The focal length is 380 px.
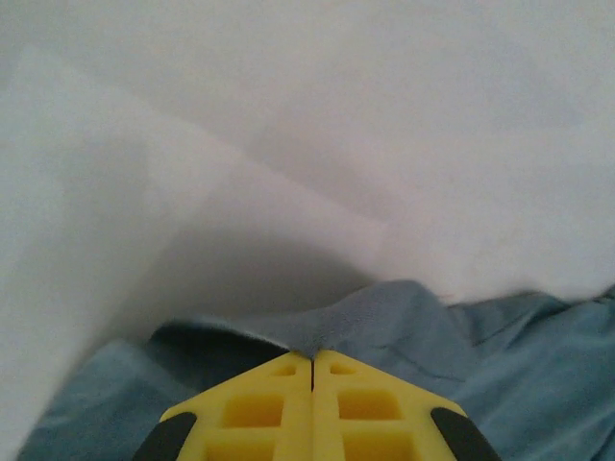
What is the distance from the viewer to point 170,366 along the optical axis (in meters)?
0.153

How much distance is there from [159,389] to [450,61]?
0.215m

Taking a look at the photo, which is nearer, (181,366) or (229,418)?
(229,418)

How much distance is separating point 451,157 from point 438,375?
0.127 m

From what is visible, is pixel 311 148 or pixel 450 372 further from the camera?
pixel 450 372

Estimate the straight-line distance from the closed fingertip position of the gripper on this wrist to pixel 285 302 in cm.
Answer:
8.7

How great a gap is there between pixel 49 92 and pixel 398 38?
6.04 inches

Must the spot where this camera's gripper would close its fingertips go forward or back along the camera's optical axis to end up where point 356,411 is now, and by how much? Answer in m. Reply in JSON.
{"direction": "back", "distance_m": 0.021}

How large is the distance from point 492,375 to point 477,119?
164 millimetres

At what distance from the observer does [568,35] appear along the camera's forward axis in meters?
0.248

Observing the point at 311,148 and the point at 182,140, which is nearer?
the point at 182,140

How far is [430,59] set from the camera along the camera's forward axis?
198 mm

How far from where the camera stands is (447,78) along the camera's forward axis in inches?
8.08

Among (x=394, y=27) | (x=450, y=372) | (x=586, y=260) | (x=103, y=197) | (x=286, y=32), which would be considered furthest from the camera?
(x=586, y=260)

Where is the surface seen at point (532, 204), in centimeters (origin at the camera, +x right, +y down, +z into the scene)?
(15.4, -1.8, 25.7)

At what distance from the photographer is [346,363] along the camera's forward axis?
0.082 metres

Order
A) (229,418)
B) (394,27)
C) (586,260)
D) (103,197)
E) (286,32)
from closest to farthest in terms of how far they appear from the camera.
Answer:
(229,418), (103,197), (286,32), (394,27), (586,260)

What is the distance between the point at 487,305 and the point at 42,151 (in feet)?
0.827

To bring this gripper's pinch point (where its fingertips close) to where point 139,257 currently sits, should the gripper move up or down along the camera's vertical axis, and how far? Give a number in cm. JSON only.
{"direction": "up", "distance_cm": 2.4}

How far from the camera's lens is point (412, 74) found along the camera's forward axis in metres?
0.194

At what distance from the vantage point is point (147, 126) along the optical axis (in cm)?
14.2

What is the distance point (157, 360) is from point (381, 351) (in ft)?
0.361

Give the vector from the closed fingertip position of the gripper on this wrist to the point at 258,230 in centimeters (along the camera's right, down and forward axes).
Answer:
(-2.4, -3.4, 7.5)

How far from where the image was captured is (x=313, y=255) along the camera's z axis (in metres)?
0.183

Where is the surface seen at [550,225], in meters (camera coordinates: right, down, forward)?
(0.175, -0.003, 0.270)

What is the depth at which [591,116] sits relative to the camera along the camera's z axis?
274 mm

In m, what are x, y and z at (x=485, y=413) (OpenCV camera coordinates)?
(0.118, 0.122, 0.249)
